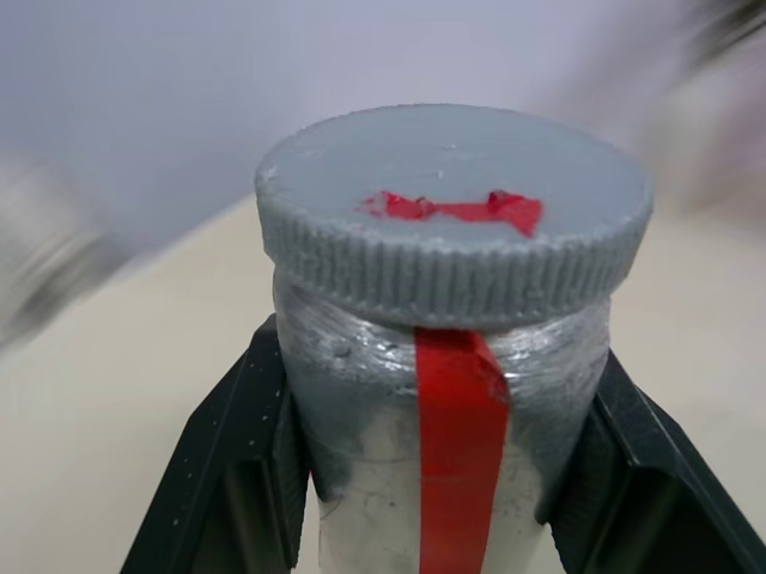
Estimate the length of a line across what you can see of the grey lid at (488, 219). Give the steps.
Actual size ≈ 4.6 cm
Opposite edges: (257, 199), (643, 233)
Size in pixels = sqrt((643 - 257)^2 + (233 - 199)^2) = 387 px
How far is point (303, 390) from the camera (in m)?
0.06
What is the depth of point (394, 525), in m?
0.07
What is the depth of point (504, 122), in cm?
7.4
